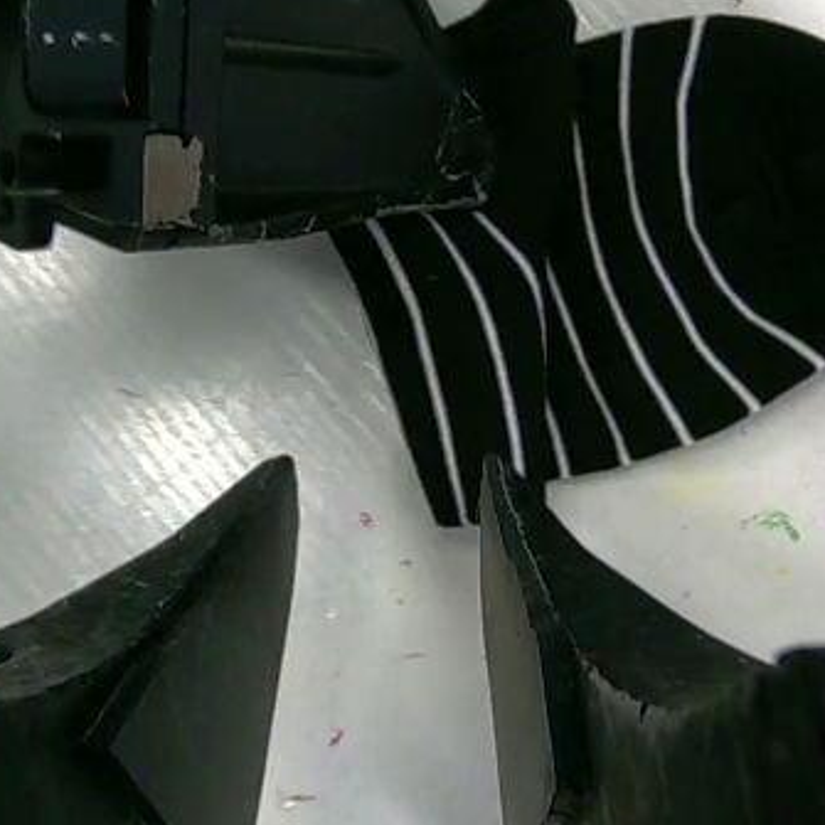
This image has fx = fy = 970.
What is the projected distance from the fingertips to the fabric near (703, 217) along the approach direction? about 2.2in
how much to nudge the hand left or right for the fabric 2.3in right
